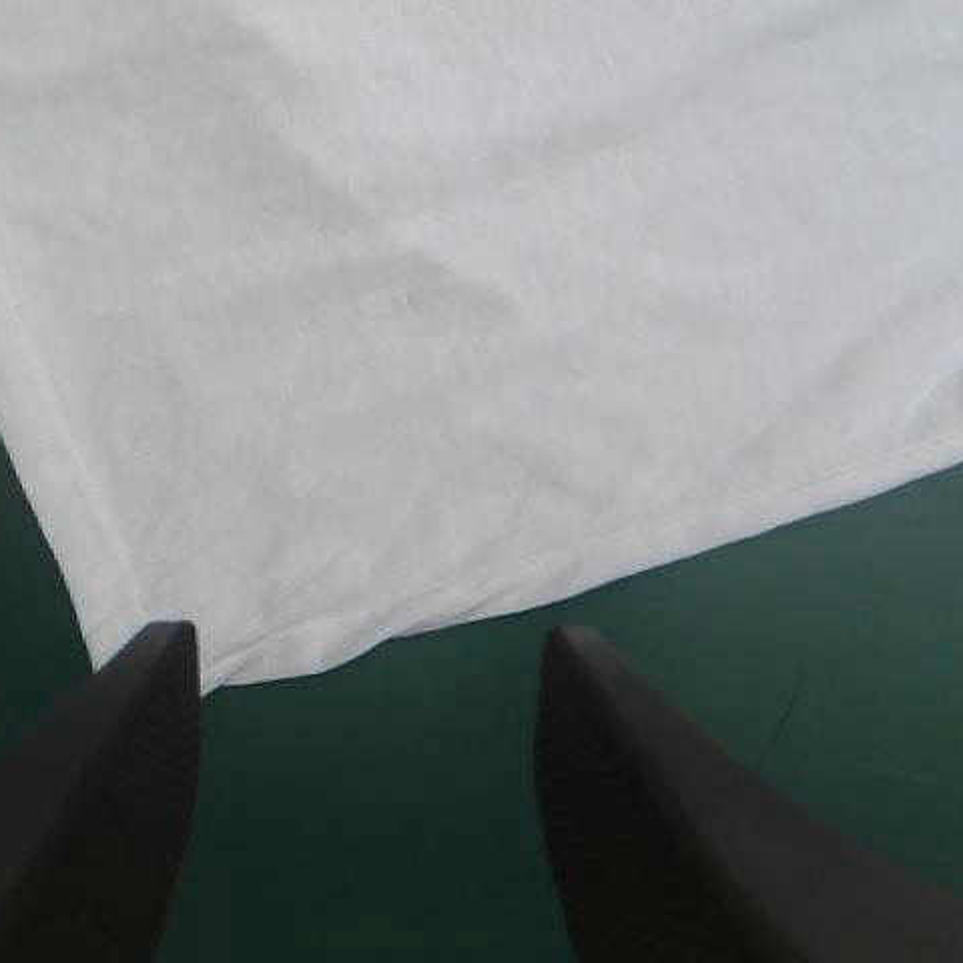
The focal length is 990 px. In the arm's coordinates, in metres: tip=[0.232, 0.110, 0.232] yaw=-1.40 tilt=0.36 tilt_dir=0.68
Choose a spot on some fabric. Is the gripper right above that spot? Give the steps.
Fabric: at (384, 319)
Spot straight below the gripper: (458, 530)
Offset right in the picture ~ -0.020 m
Offset up in the picture ~ 0.055 m
Picture right, in the arm's axes = (cos(yaw), sin(yaw)) = (cos(-1.40), sin(-1.40)) = (0.170, -0.985)
Picture up, in the arm's axes = (-sin(yaw), cos(yaw)) = (0.985, 0.170)
Move = offset right * picture right + offset up * picture up = -0.020 * (0.170, -0.985) + 0.055 * (0.985, 0.170) = (0.051, 0.029) m
Goal = tip + move = (0.232, 0.110) + (0.051, 0.029) = (0.283, 0.139) m
Length of the move = sqrt(0.051**2 + 0.029**2) = 0.059 m
Lined up (within 0.02 m)? 0.059 >= 0.02, so no
